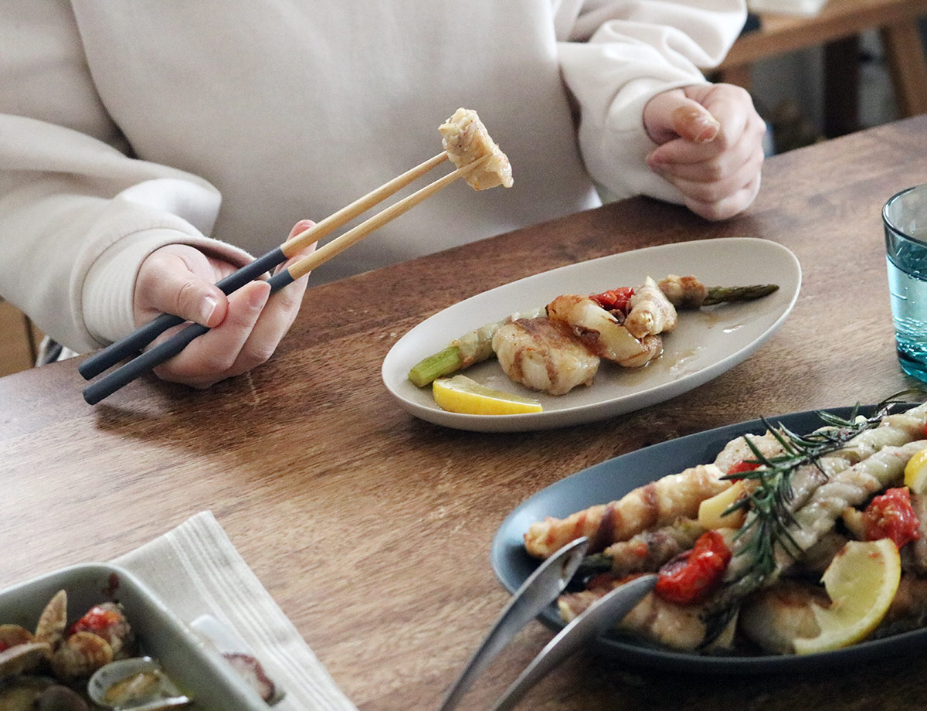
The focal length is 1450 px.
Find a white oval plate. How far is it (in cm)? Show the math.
Position in the image: (612, 382)
Edge pixels: (389, 389), (797, 286)
Span in pixels = sqrt((797 - 389)^2 + (389 - 286)^2) = 421 px
Real span ≈ 23.2 cm
Distance = focal length * real span / span in pixels = 1450 * 23.2 / 421 = 79.9 cm
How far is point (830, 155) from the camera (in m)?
1.00
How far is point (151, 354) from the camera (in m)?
0.79
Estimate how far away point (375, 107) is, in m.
1.02
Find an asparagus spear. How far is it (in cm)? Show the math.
Position in the image: (487, 331)
Edge pixels: (409, 372), (775, 284)
Span in pixels = sqrt((775 - 409)^2 + (372 - 284)^2) = 376 px
Real span ≈ 20.4 cm
Distance = focal length * real span / span in pixels = 1450 * 20.4 / 376 = 78.7 cm
